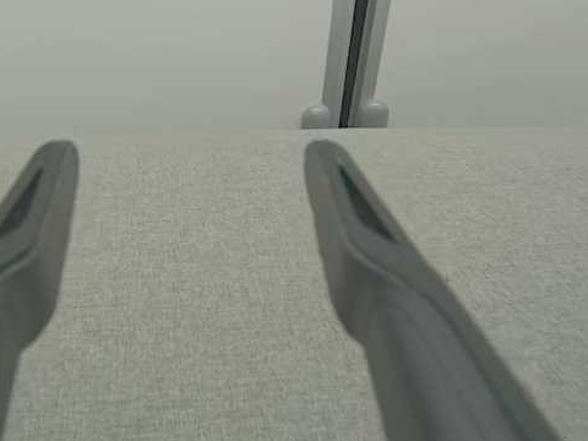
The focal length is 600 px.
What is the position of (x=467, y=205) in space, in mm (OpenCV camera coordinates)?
(106, -11, 389)

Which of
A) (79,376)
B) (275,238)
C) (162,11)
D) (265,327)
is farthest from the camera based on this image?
(162,11)

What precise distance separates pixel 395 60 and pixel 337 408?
0.666 m

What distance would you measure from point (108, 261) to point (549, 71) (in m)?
0.772

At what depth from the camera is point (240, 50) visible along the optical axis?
766 mm

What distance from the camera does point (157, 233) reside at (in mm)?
340

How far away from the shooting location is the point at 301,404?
252mm

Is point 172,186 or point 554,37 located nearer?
point 172,186

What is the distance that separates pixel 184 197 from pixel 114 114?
0.456 m

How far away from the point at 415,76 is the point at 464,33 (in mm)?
85

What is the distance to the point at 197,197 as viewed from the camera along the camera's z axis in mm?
377

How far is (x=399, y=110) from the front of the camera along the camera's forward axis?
34.72 inches

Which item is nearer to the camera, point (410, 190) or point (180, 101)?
point (410, 190)

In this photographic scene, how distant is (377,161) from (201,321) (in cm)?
20.9

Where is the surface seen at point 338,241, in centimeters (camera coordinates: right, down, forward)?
(0.6, 0.3, 8.8)

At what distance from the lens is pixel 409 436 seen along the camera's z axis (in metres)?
0.071

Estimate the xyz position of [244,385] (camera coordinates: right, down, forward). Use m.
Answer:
(-0.021, 0.068, 0.256)

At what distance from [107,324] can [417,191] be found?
21.8 centimetres

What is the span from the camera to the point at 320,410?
9.86 inches

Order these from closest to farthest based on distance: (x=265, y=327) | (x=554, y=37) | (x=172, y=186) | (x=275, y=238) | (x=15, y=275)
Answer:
(x=15, y=275)
(x=265, y=327)
(x=275, y=238)
(x=172, y=186)
(x=554, y=37)

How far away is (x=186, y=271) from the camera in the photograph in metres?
0.313

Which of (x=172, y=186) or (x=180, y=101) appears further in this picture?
(x=180, y=101)

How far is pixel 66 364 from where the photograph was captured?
0.253 m
